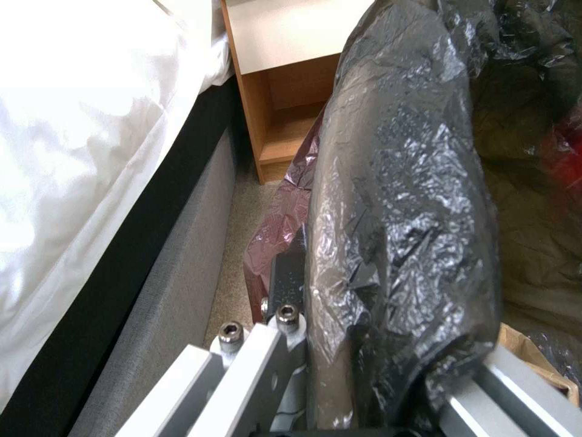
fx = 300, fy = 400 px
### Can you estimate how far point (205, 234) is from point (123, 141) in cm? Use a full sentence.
In the real scene, point (123, 141) and point (205, 234) are separated by 37.0 cm, point to point.

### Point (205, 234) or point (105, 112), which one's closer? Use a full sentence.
Of point (205, 234) and point (105, 112), the one nearer the lens is point (105, 112).

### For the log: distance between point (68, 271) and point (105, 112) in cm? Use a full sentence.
A straight line from point (68, 271) to point (105, 112) would be 11.6 cm long.

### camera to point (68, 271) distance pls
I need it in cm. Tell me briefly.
The camera depth at point (68, 271) is 24.4 cm.

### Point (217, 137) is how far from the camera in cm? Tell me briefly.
Along the camera's viewing axis, point (217, 137) is 75.8 cm out.

